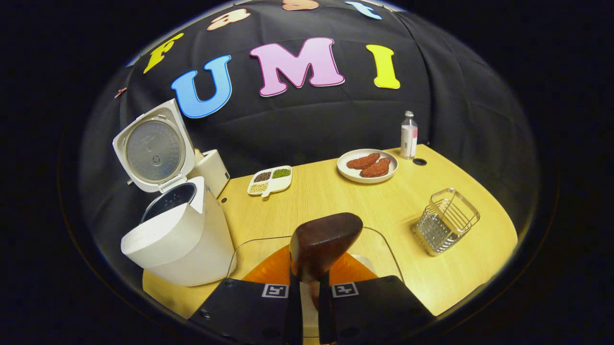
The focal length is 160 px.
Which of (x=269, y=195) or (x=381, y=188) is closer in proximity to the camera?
(x=381, y=188)

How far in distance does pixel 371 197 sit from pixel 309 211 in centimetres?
16.5

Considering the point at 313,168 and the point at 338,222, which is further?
the point at 313,168

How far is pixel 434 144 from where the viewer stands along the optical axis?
2.291ft

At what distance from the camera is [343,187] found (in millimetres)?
432

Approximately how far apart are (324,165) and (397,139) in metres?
0.47

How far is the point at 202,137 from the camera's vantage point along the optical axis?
1.842 ft

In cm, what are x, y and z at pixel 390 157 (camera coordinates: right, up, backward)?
(29.0, 7.6, -48.4)

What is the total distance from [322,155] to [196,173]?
533mm

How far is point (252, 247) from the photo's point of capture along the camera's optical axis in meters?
0.30

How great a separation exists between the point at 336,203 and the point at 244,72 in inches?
25.61

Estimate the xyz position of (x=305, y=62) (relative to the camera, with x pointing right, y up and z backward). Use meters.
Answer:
(-0.009, 0.523, -0.455)

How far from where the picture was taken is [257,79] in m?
0.47

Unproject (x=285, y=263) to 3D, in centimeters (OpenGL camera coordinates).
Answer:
(-1.7, -7.5, -9.7)

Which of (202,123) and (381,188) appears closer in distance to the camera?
(381,188)

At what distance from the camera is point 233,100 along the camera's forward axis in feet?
1.66

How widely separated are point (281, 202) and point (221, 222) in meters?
0.18

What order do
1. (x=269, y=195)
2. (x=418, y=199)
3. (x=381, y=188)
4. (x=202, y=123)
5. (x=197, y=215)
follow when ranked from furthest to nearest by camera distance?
(x=202, y=123)
(x=269, y=195)
(x=381, y=188)
(x=418, y=199)
(x=197, y=215)

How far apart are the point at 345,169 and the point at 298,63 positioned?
0.52m

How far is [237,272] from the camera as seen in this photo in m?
0.23

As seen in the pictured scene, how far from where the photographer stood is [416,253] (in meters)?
0.20

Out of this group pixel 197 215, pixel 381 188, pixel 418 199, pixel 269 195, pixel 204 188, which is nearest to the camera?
pixel 197 215

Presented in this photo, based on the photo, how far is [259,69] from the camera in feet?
1.47
